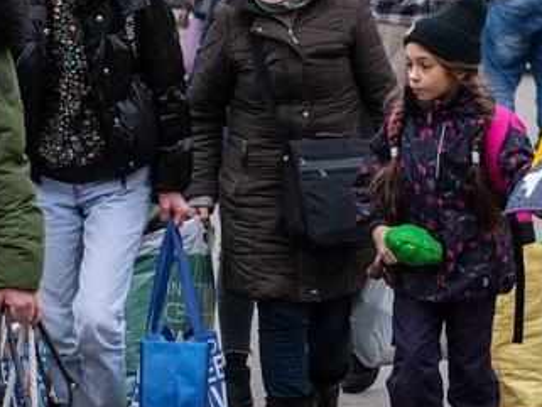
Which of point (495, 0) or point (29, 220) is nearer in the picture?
point (29, 220)

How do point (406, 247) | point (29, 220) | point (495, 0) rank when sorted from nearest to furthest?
point (29, 220) < point (406, 247) < point (495, 0)

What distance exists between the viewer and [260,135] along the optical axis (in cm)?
1407

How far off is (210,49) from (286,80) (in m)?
0.39

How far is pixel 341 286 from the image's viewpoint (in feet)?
46.4

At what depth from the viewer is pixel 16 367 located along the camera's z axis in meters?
10.7

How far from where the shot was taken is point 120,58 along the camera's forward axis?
518 inches

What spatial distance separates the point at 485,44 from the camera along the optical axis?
2755 cm

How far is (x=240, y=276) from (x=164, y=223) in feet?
1.07

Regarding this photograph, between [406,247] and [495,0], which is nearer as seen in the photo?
[406,247]

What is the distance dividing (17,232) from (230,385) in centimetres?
560

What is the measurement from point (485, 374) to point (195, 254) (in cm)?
132

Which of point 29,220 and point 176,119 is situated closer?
point 29,220

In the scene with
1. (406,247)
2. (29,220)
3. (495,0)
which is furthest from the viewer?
(495,0)

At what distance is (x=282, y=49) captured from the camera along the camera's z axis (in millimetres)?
13976

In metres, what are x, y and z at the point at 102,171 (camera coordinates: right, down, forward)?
(-0.46, -0.09, 13.20)

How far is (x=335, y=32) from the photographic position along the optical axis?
46.0 feet

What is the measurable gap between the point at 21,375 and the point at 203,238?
3.67 metres

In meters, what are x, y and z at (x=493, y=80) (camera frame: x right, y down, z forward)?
(1.26, -0.70, 27.38)

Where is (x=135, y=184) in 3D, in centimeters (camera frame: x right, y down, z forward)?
(-37, -5, 1336)

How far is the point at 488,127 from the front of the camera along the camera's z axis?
1301cm

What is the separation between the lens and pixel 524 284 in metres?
13.7

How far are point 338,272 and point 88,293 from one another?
115 centimetres
